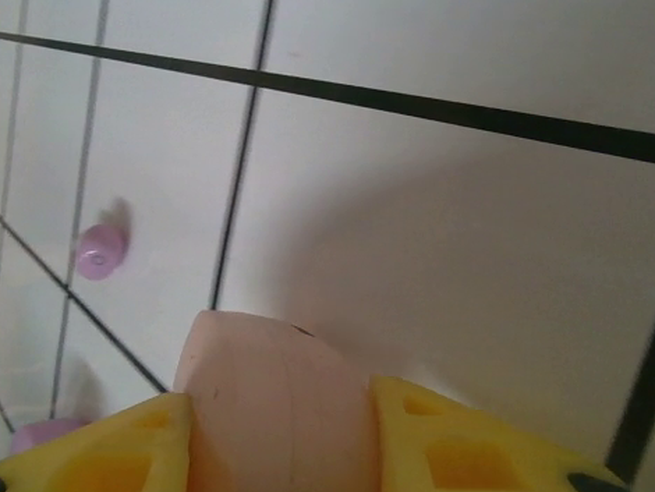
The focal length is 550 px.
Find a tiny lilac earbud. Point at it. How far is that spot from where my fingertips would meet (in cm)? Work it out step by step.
Where the fingertips would meet: at (280, 418), depth ≈ 9.3 cm
Tiny lilac earbud: at (99, 250), depth ≈ 19.2 cm
Ahead = object depth - fingertip depth = 19.2 - 9.3 = 9.9 cm
Right of the fingertips ≈ -6.1 cm
Down from the fingertips ≈ -2.2 cm
Distance = √(ahead² + right² + down²) = √(9.9² + (-6.1)² + (-2.2)²) = 11.8 cm
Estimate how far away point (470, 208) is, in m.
0.098
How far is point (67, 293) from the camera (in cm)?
23.6
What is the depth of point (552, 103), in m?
0.087
